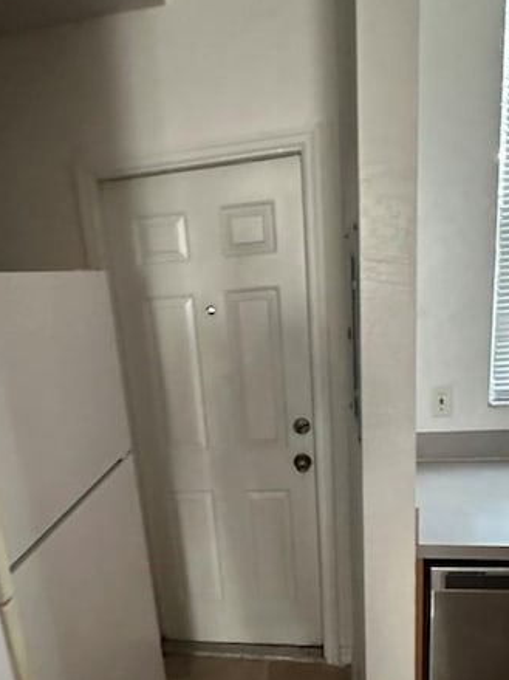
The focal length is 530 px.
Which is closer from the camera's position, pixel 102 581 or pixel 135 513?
pixel 102 581

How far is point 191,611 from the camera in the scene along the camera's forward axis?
219 centimetres

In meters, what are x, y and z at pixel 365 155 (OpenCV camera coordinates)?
(0.22, -0.36, 1.18)

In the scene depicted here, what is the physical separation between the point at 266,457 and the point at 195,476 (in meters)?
0.31

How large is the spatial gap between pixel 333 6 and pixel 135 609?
1.90 m

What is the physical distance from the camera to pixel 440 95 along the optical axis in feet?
6.27

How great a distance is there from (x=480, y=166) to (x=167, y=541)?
5.96 feet

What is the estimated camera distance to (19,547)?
33.7 inches

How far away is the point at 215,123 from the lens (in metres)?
1.96

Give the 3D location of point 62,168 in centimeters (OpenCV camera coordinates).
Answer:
(-72, -61, 203)

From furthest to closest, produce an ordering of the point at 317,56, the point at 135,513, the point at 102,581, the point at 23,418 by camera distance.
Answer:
the point at 317,56 > the point at 135,513 > the point at 102,581 > the point at 23,418

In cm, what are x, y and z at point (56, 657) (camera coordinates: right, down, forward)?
(-39, 62, 93)

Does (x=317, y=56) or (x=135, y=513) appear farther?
(x=317, y=56)

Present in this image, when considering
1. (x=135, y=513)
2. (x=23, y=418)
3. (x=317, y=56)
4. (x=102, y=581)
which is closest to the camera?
(x=23, y=418)

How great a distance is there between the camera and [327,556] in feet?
6.74

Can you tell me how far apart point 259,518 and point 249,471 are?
20cm

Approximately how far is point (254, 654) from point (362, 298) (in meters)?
1.75

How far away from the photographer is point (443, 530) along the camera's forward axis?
1406 millimetres

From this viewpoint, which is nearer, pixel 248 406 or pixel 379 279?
pixel 379 279

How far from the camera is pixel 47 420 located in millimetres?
1009

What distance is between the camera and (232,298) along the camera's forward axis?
2.03 meters

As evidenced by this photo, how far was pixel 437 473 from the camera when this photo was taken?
1855 millimetres

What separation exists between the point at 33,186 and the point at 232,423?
46.1 inches
